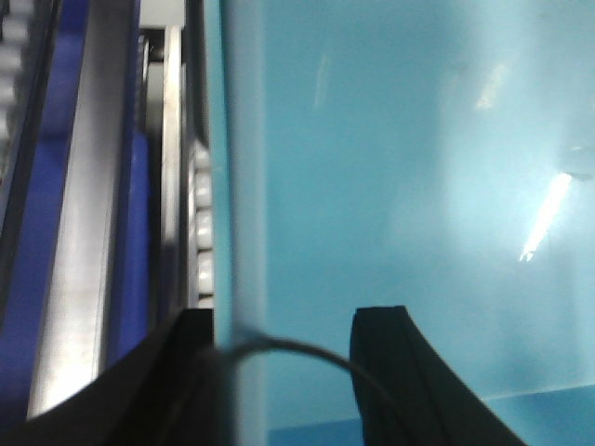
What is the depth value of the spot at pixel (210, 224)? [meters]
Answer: 0.364 m.
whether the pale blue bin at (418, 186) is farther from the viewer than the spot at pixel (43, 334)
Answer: Nope.
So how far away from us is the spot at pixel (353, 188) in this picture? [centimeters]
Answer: 21.5 cm.
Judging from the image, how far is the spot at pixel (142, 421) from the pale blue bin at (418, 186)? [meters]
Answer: 0.168 m.
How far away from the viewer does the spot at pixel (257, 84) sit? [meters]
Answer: 0.213 m.
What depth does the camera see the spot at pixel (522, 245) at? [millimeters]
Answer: 209 mm.
